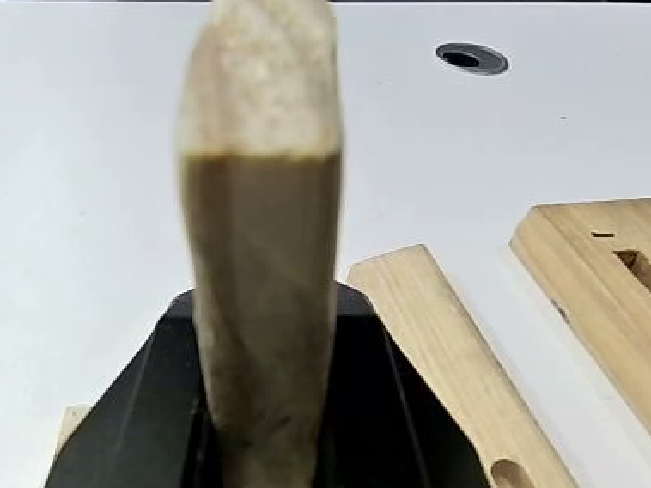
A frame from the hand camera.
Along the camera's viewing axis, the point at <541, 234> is 25.1 centimetres out.
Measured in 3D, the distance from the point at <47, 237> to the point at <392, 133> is 21.8 centimetres.
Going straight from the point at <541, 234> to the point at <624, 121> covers 20.0 centimetres.
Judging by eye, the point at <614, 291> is 22.0 centimetres from the camera.
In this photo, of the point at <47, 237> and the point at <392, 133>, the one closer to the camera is the point at <47, 237>.
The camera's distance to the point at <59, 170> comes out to 27.6 centimetres.
